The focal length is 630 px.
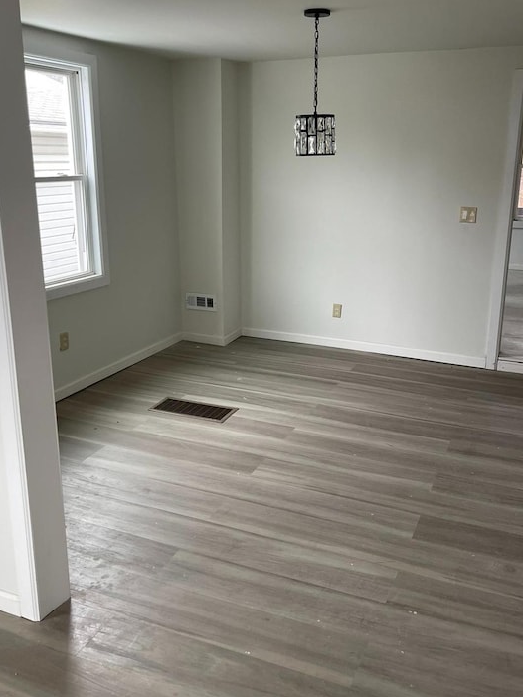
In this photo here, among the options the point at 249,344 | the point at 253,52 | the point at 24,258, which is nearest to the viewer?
the point at 24,258

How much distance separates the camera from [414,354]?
506 centimetres

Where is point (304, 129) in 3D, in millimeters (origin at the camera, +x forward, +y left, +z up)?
(3785, -262, 1327)

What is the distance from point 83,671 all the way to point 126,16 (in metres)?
3.06

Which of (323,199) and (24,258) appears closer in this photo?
(24,258)

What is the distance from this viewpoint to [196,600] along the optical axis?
94.0 inches

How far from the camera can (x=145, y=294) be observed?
16.6 ft

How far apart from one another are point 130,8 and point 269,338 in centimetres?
305

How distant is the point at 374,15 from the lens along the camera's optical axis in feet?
10.7

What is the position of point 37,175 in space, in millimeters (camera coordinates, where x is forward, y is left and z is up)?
(3957, 1395, 1079)

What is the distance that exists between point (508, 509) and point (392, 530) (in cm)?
60

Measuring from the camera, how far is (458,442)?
11.8 feet

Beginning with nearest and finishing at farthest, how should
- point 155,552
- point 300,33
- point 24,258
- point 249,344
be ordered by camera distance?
point 24,258, point 155,552, point 300,33, point 249,344

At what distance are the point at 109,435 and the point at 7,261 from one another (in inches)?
77.3

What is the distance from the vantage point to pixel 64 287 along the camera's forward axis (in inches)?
164

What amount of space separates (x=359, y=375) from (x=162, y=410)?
1502mm

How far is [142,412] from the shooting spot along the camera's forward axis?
407 centimetres

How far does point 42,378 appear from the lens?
83.6 inches

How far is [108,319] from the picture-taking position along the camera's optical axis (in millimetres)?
4660

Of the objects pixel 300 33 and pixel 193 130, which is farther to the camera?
pixel 193 130

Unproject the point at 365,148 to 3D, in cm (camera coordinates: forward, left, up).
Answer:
(484, -81, 155)

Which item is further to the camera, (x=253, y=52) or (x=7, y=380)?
(x=253, y=52)

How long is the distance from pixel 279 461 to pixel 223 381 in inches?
51.3
